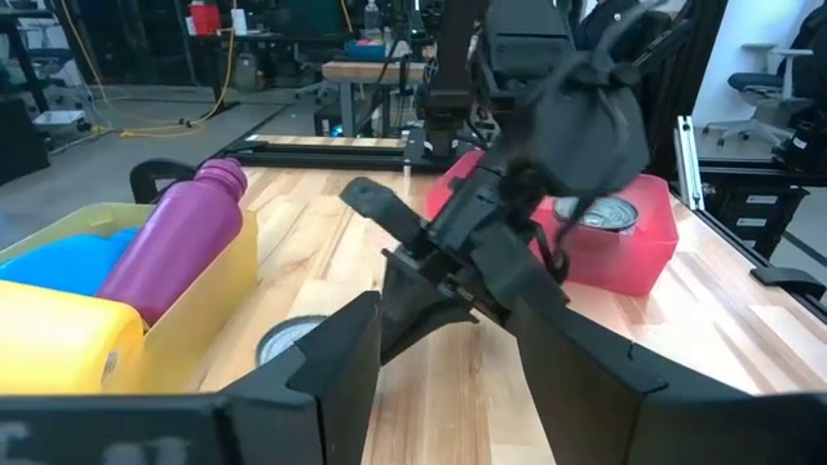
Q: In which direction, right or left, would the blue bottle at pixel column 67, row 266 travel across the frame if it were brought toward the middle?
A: Right
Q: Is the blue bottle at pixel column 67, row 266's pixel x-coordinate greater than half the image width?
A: No
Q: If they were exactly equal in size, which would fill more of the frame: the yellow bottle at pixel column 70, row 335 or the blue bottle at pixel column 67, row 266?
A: The yellow bottle
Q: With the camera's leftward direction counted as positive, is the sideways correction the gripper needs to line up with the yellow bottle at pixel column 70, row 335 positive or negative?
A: Positive
